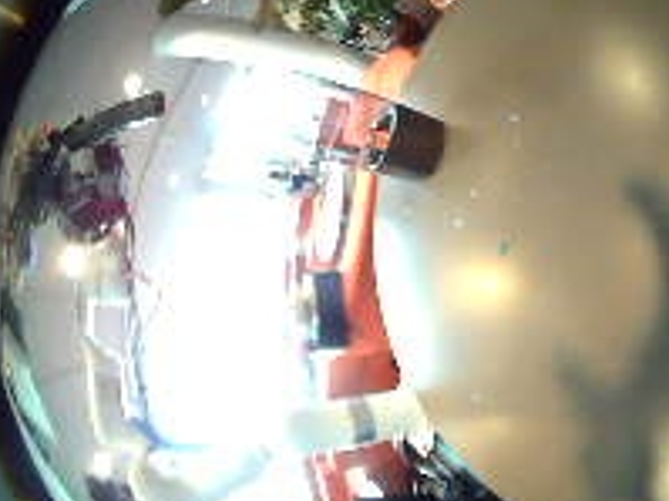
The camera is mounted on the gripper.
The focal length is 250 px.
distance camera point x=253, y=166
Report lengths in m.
5.138
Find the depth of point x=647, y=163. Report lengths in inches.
3.1
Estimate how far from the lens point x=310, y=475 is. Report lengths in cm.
335.0
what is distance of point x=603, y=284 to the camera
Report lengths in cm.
11.3
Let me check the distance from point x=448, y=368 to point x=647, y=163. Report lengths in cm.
32.1
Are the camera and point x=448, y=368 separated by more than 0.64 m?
No.
